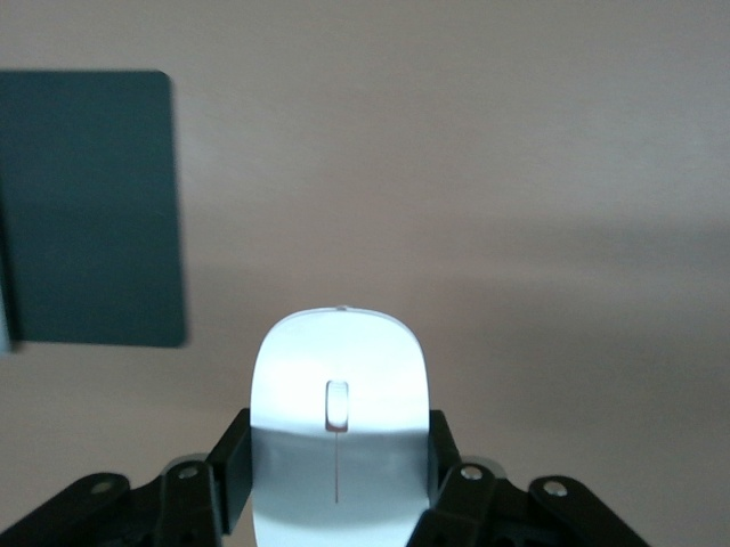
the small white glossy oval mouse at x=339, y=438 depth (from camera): 0.141 m
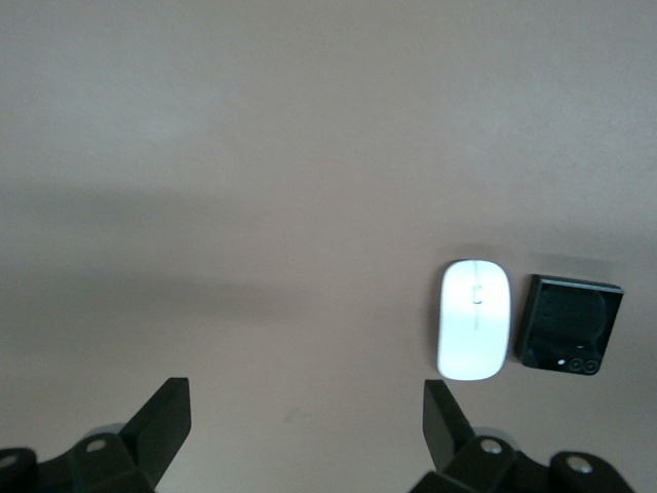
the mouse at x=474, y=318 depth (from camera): 0.333 m
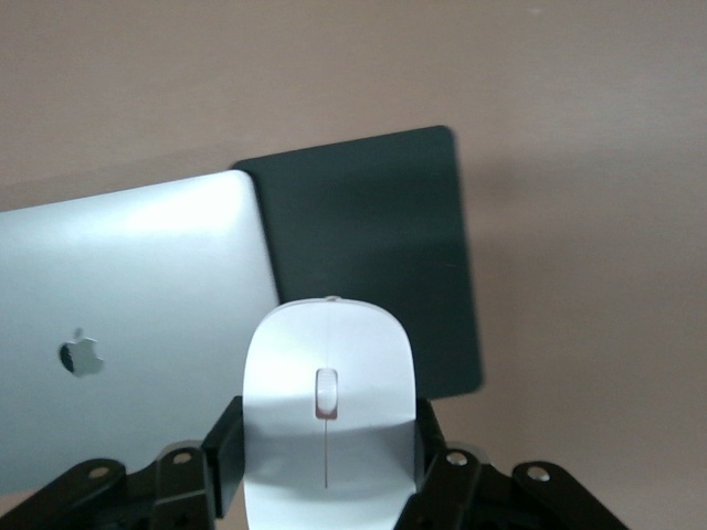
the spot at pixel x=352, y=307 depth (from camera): 0.138 m
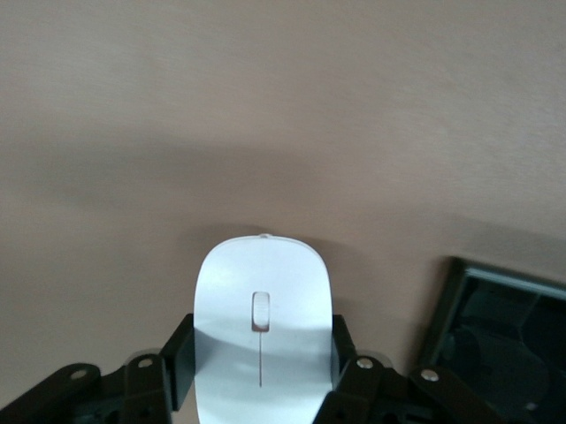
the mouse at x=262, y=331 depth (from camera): 0.133 m
